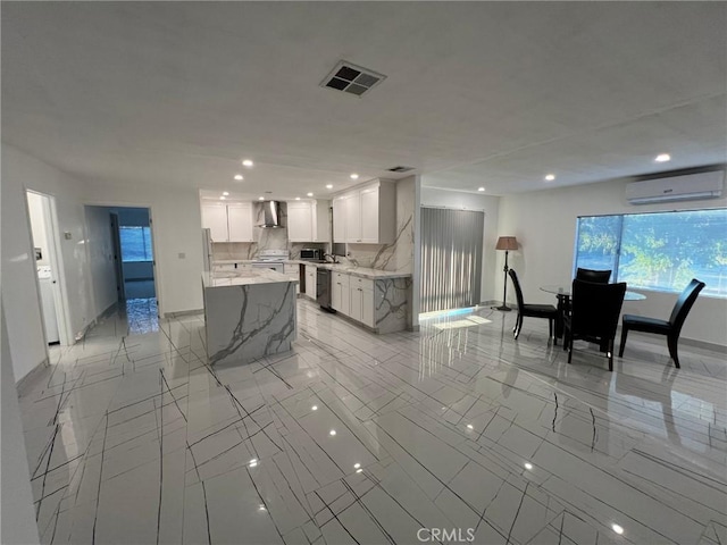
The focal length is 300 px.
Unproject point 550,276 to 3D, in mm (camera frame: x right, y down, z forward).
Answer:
(3756, 80, 6055)

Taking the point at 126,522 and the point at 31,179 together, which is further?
the point at 31,179

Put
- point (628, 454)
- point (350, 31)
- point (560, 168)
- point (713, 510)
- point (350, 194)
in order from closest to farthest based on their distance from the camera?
point (350, 31), point (713, 510), point (628, 454), point (560, 168), point (350, 194)

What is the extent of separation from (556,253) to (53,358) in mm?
8079

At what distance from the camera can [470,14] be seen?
1314 mm

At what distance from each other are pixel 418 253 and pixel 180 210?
4.42m

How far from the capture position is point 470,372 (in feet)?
11.1

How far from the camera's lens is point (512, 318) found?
5.89m

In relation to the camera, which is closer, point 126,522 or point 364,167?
point 126,522

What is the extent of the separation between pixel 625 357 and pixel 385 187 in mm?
4082

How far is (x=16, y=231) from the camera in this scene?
121 inches

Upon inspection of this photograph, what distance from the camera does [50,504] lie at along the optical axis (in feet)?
5.65

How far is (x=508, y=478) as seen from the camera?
6.24 ft

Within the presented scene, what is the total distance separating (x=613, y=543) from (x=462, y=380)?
1.70 metres

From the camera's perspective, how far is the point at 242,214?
7277mm

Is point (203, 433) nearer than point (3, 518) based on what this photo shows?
No

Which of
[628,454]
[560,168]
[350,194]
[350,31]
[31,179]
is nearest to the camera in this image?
[350,31]

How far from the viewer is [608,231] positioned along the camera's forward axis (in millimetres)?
5266

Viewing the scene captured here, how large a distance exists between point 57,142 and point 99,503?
10.7 feet

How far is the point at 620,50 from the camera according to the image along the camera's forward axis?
1.56 m

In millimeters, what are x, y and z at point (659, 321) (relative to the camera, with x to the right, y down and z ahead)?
(3765, 629, 3832)

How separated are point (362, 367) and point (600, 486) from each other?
2225mm

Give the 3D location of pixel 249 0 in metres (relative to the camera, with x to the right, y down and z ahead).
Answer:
(-0.47, -1.12, 1.24)
